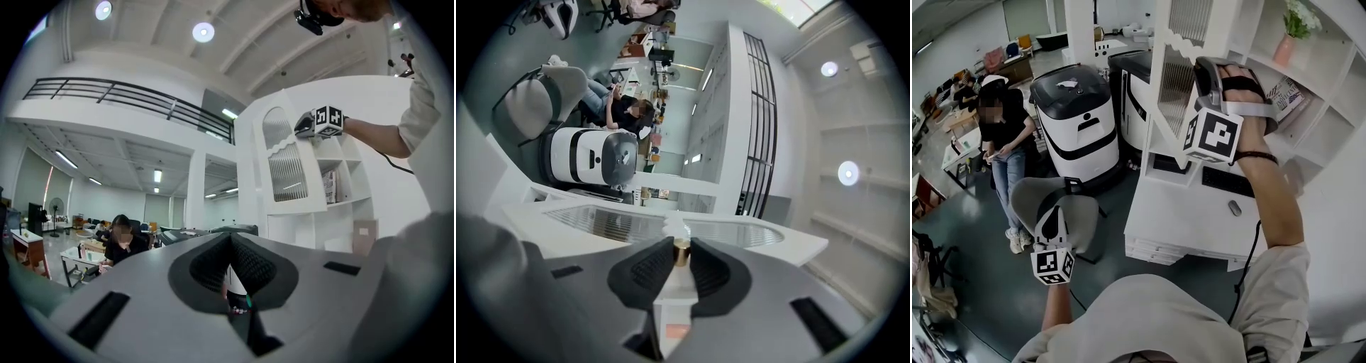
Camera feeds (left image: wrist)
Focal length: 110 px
Roughly how far is the spot at pixel x=186, y=117 from the spot at pixel x=223, y=164 in the actual scene (metres)? -> About 1.39 m apart.
Ranking the spot at pixel x=223, y=164 and the spot at pixel x=208, y=95 by distance from the camera, which comes out farther? -> The spot at pixel x=208, y=95 is the more distant one.
Let me know the depth of the spot at pixel x=186, y=117. In metres, please. -> The camera is 2.13 m from the spot at pixel x=186, y=117.
How far away from the viewer does the spot at pixel x=185, y=143 sit (metres)? -> Approximately 1.77 m.
Which one is closer to the lens, the spot at pixel x=134, y=127 or the spot at pixel x=214, y=165, in this image? -> The nearer one is the spot at pixel x=134, y=127.
